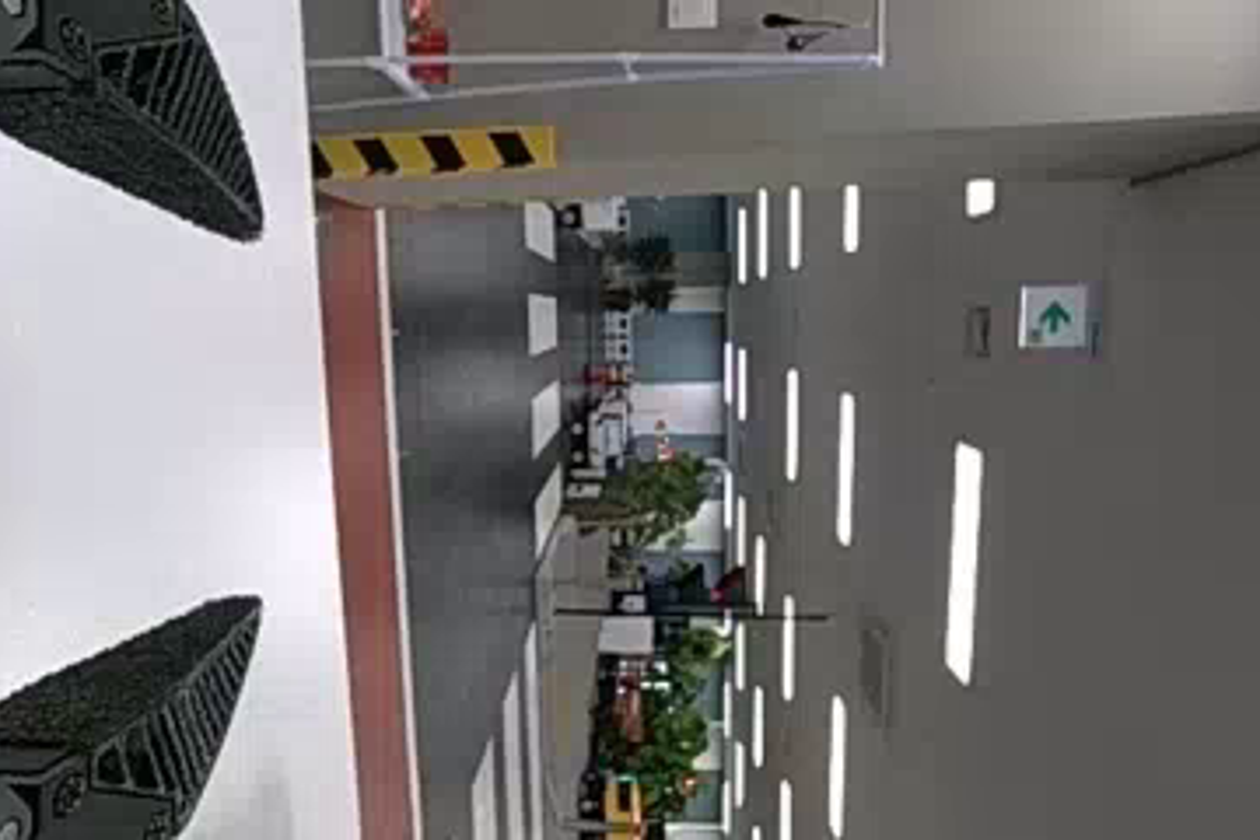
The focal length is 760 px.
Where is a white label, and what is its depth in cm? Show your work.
Location: (1055, 306)
Opposite edges: (1020, 316), (1086, 316)
Span in the image = 1086 - 1020 = 66 px
Physical span ≈ 22.8 cm
Depth = focal length · physical span / span in the image = 760 · 22.8 / 66 = 262.5 cm
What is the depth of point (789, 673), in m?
8.572
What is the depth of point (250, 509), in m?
0.461
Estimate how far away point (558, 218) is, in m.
8.797
